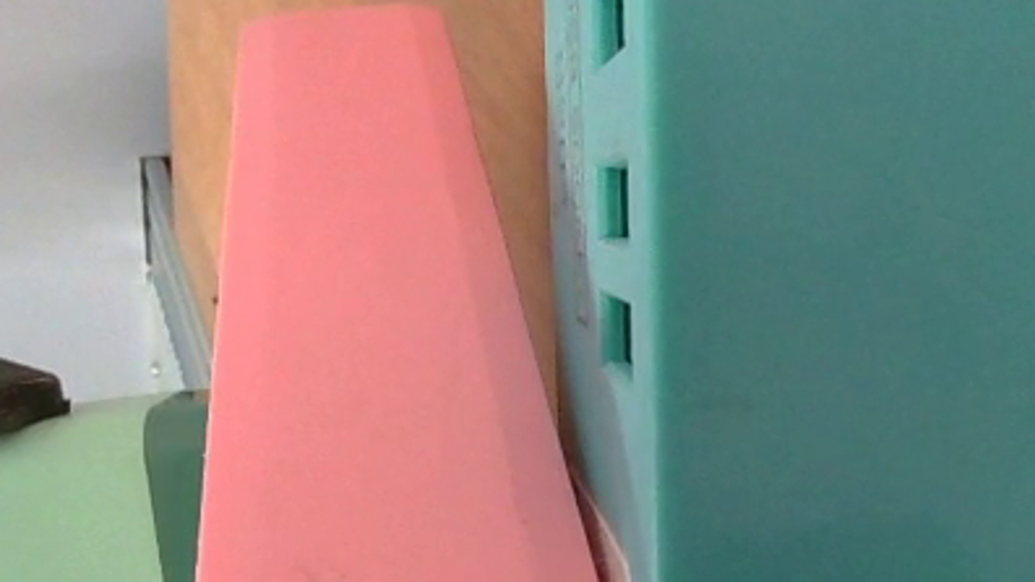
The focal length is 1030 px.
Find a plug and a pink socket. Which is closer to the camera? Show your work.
Plug: pixel (43, 559), depth ≈ 13.2 cm
Pink socket: pixel (394, 533), depth ≈ 7.9 cm
Depths: 7.9 < 13.2
Closer to the camera: pink socket
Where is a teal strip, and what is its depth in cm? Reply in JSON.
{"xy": [864, 429], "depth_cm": 6.1}
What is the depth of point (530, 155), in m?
0.173
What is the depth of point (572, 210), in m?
0.088
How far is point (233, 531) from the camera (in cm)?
7.9
